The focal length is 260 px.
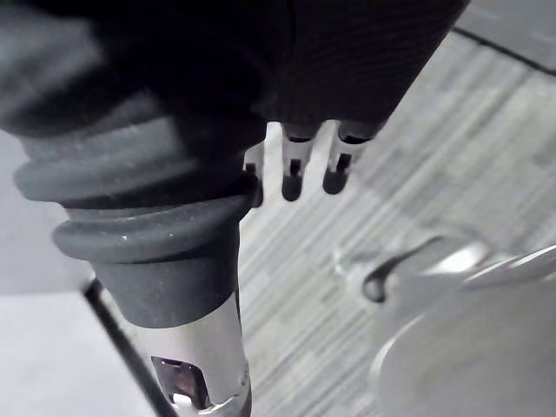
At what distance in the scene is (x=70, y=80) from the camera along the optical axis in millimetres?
38

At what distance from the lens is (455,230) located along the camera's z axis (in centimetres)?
49.8

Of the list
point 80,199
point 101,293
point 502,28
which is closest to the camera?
point 80,199

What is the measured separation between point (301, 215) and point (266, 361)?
1.126 ft

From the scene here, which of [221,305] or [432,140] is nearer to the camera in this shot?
[221,305]

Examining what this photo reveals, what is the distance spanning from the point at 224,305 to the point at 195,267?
0.060ft

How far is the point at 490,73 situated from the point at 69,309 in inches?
45.27

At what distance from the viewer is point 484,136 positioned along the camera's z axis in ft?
1.639

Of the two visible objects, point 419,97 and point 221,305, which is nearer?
point 221,305

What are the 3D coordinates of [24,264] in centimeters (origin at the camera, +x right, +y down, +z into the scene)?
(-55.3, 10.5, 59.0)

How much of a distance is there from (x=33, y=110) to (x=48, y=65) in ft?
0.033

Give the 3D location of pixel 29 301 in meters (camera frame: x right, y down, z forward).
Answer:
(-0.622, 0.217, 0.676)

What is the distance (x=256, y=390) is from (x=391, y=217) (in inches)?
19.30

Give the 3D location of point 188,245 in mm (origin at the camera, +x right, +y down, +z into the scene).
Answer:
(-19, 6, 62)

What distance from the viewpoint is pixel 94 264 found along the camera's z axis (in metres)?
0.073

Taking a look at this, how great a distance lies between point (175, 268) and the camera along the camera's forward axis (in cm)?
6.9

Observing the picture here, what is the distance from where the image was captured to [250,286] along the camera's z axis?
24.74 inches

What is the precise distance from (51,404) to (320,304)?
1.947ft

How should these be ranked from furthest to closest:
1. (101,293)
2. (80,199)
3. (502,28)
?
(101,293) > (502,28) > (80,199)

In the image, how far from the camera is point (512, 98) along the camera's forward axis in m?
0.489

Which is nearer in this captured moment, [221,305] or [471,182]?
[221,305]

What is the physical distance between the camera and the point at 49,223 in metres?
0.571

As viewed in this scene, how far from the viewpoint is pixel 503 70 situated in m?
0.497
